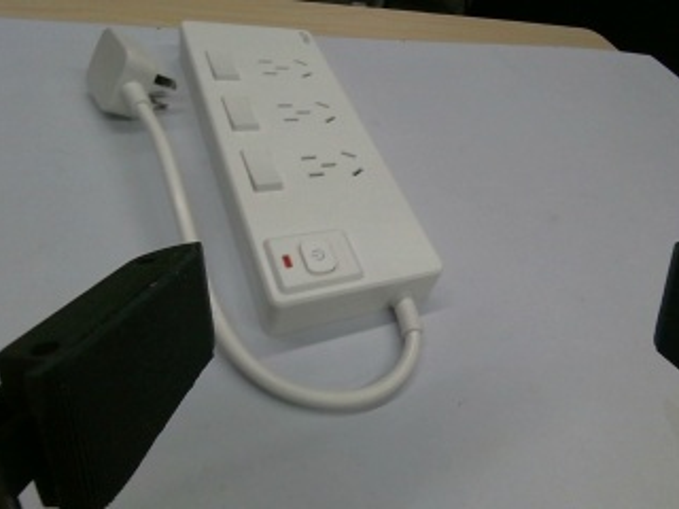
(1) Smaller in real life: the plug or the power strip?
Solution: plug
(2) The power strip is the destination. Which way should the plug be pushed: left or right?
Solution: right
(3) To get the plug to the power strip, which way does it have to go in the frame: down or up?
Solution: down
